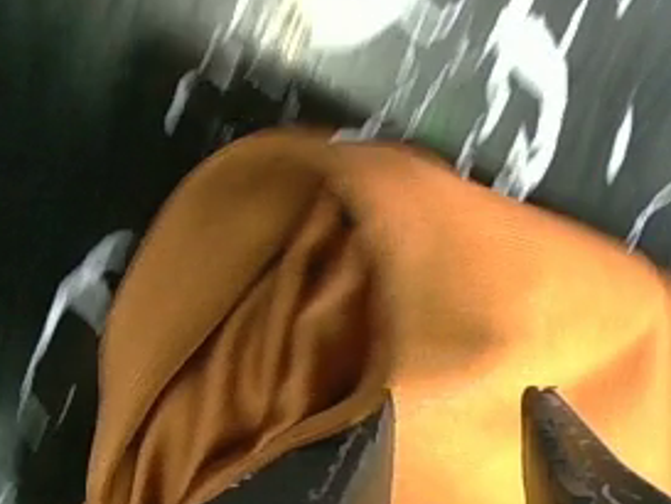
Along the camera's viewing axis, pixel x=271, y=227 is 12.7 cm out.
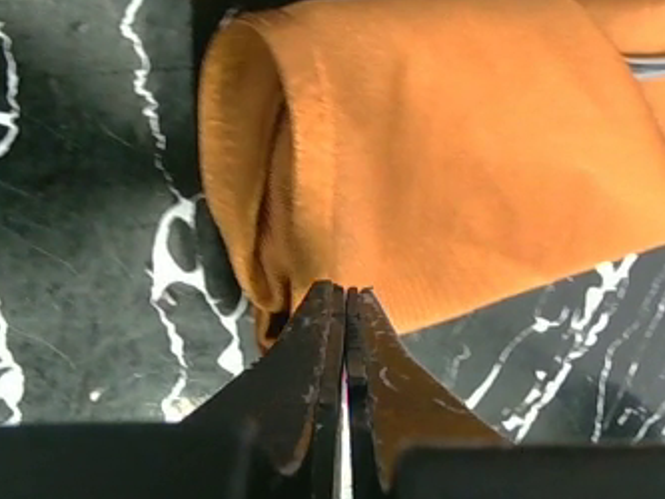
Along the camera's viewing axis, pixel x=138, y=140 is 14.8 cm out.
